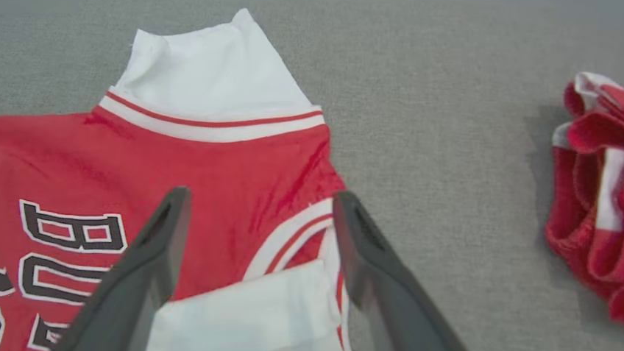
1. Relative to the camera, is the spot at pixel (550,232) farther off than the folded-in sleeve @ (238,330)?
Yes
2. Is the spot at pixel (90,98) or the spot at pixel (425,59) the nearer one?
The spot at pixel (90,98)
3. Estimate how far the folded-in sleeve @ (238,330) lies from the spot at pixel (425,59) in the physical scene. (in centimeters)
23.9 centimeters
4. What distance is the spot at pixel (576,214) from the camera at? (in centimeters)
22.8 centimeters
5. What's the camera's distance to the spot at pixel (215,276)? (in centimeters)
19.8 centimeters
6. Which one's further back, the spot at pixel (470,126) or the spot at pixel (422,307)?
The spot at pixel (470,126)
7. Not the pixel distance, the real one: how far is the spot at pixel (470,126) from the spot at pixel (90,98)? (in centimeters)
27.7 centimeters
